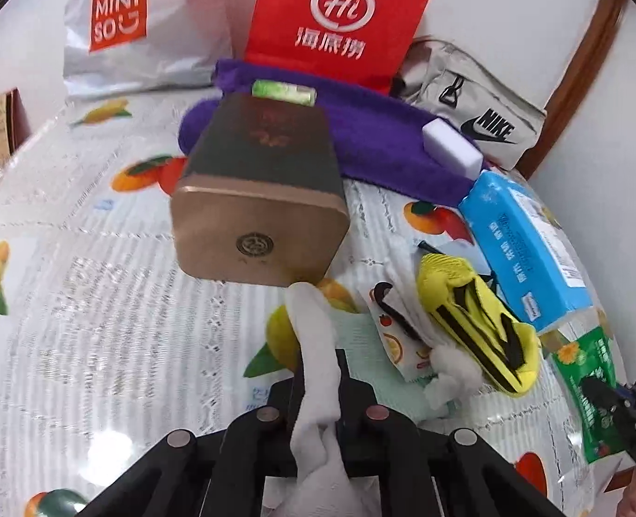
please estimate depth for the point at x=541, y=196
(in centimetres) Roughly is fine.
59

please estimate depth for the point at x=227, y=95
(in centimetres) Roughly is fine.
17

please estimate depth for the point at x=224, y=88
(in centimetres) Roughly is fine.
24

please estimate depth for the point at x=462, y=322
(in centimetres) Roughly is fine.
13

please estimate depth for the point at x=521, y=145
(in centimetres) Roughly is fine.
44

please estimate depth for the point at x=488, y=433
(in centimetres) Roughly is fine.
13

